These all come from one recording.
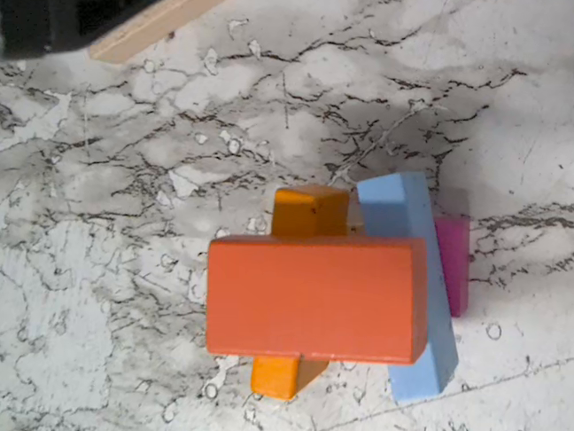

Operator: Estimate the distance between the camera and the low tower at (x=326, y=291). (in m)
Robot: 0.166 meters
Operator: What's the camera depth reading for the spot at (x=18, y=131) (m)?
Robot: 0.288 meters
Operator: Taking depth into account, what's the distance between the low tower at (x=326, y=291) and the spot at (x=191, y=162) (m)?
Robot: 0.106 meters
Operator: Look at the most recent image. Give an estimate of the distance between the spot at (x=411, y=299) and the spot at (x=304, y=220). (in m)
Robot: 0.044 meters
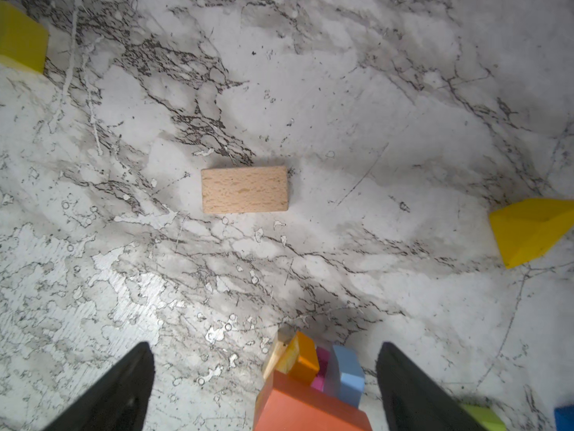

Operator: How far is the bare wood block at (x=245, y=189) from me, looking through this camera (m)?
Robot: 0.176 meters
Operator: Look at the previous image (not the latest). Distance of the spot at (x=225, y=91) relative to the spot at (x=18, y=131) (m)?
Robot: 0.094 meters
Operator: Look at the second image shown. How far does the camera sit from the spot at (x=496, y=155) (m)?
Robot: 0.195 meters
